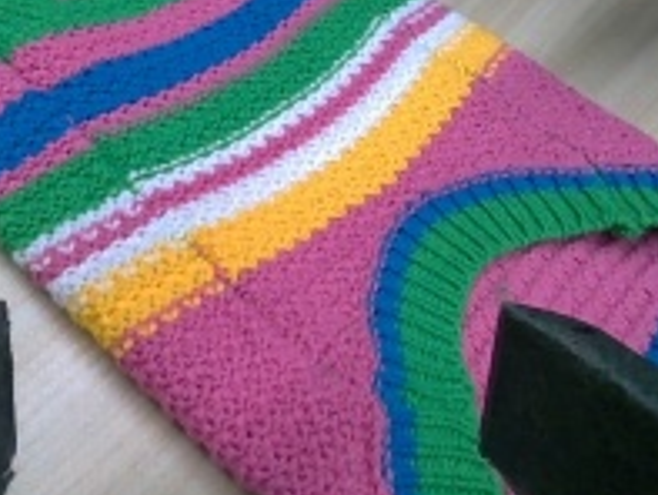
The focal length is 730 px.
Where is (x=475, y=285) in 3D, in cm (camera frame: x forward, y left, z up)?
(18.1, -3.4, -1.0)

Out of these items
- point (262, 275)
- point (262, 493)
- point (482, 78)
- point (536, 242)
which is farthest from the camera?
point (482, 78)

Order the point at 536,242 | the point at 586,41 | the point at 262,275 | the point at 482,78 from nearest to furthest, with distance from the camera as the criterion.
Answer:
the point at 262,275
the point at 536,242
the point at 482,78
the point at 586,41

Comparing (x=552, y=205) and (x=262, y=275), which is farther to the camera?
(x=552, y=205)

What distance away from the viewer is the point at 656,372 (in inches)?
3.29

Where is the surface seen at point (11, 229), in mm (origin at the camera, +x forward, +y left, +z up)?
(145, 67, 4)

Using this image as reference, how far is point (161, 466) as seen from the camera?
0.133m

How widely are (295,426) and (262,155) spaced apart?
73 mm

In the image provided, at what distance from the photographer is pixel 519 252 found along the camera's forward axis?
0.194 metres

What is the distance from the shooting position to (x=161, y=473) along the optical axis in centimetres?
13.3

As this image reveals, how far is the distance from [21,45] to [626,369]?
15.0 cm

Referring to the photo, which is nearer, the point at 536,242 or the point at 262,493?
the point at 262,493

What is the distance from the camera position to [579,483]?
0.276ft

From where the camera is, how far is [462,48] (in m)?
0.229

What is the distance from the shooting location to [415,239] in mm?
180

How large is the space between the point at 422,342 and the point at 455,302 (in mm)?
16

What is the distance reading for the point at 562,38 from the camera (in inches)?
10.53

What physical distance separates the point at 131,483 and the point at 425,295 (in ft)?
0.257

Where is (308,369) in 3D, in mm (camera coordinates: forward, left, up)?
(144, 4, -24)

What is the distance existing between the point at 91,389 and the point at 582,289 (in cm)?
12.3

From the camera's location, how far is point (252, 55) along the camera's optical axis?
20.0 cm

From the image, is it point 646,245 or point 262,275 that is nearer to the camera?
point 262,275

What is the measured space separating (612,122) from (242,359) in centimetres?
14.2
